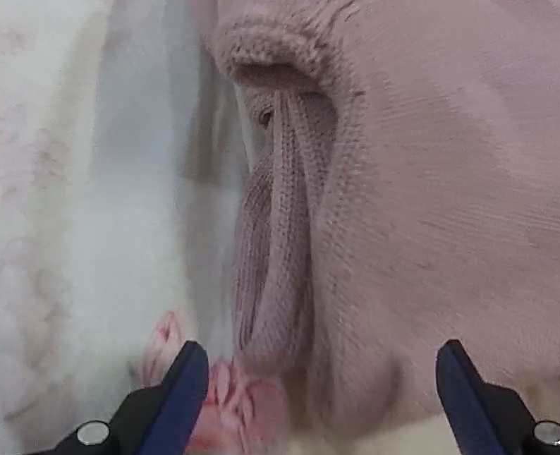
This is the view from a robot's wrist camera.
Question: What's the distance between the surface at column 285, row 309 and the surface at column 234, row 256? (in centimeters) A rough figure will do. Number only.
Answer: 3

Question: What's farther from the viewpoint: the surface at column 0, row 246 or the surface at column 163, row 444?
Answer: surface at column 0, row 246

Question: Please compute the straight-line distance between the surface at column 221, row 257 and the surface at column 309, row 273. (in centimeters) A rough figure will do. Number only.
Answer: 4

Question: distance from camera to the surface at column 246, row 391? (in centimeters) A rough figure will do. Number only.
Answer: 13

Question: Estimate depth: the surface at column 285, row 309. (in centimeters) A rough figure will do. Number only.
Answer: 12

Question: What distance separates the surface at column 221, row 257 from the camera? (in centimeters) A rough figure will do. Number only.
Answer: 14

Question: Please determine whether the surface at column 309, row 273 is closer to the camera than the surface at column 234, row 256.
Answer: yes

